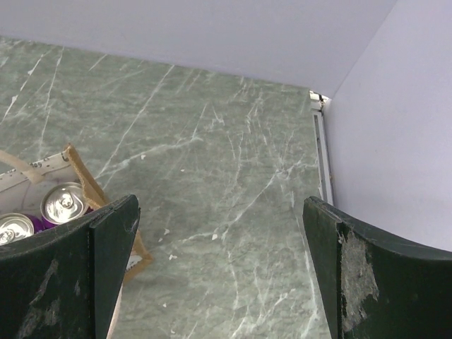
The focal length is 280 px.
Prompt: the depth at the purple can at <63, 204>? Roughly is fine. Use a full sentence.
Response: The distance from the camera to the purple can at <63, 204> comes out to 327mm.

Prompt: Does reaching the cream loop handle mean moving the hand left or right? Use a full sentence.
Response: The side of the gripper that the cream loop handle is on is the left.

Prompt: Lateral offset direction of the purple can at <63, 204> relative to the TCP: left or right? Tell me briefly.
Response: The purple can at <63, 204> lies to the gripper's left.

Prompt: How far to the side of the end effector does the bag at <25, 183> lie? Roughly is fine. Use a full sentence.
Response: To be in line with the bag, the fingertips should slide 229mm to the left.

